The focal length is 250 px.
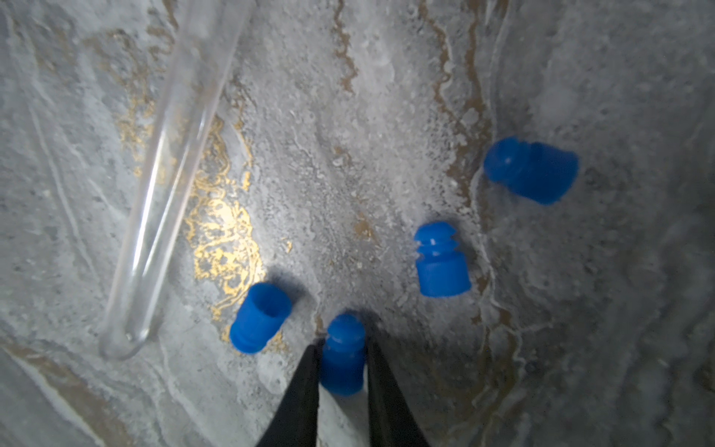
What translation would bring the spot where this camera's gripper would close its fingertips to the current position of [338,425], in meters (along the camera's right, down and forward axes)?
(-0.004, 0.027, 0.006)

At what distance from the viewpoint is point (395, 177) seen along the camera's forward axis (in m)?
0.085

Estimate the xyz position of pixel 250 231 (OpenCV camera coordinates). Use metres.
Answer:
(-0.034, 0.004, 0.089)

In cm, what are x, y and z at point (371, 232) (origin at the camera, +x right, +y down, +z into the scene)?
(0.9, 0.4, 8.8)

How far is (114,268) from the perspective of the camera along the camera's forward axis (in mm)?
93

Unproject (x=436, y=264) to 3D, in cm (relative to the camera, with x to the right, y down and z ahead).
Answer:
(2.7, 1.3, 7.6)

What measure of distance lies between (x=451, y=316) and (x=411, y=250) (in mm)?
28

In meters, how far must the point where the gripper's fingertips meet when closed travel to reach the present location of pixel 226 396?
0.052

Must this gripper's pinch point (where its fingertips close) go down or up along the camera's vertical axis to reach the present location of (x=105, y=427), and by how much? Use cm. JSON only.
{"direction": "down", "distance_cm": 3.1}

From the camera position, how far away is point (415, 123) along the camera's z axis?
0.082m

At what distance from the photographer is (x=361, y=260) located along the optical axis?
90 mm

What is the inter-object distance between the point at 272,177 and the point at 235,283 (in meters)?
0.039

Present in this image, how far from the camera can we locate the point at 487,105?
0.263ft

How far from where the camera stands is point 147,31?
0.080 metres

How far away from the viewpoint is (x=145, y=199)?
0.089 metres

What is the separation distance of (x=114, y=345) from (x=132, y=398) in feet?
0.073

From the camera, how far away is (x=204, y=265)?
0.092 meters

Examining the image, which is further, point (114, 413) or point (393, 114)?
point (114, 413)

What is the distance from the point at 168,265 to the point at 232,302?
26mm

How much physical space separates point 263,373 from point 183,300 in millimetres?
40

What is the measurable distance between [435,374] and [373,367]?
3.2cm

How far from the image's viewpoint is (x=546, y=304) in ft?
0.295

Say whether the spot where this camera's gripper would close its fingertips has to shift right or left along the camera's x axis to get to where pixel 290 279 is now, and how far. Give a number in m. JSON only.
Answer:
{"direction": "left", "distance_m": 0.021}
